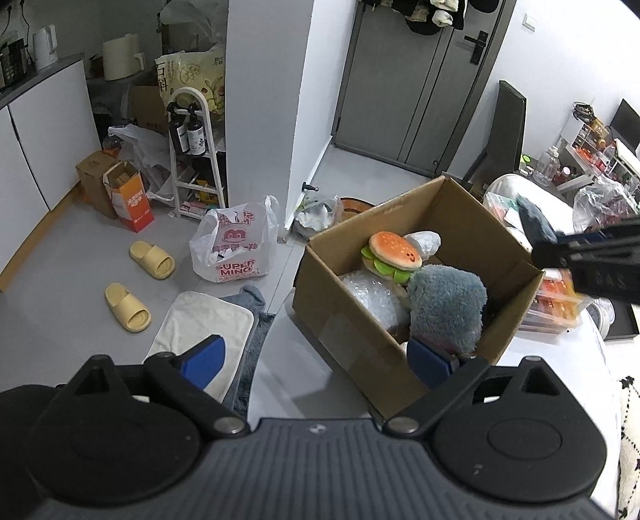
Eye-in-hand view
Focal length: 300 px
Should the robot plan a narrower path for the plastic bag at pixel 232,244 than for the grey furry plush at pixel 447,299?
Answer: no
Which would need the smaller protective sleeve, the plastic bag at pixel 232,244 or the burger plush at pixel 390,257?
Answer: the burger plush
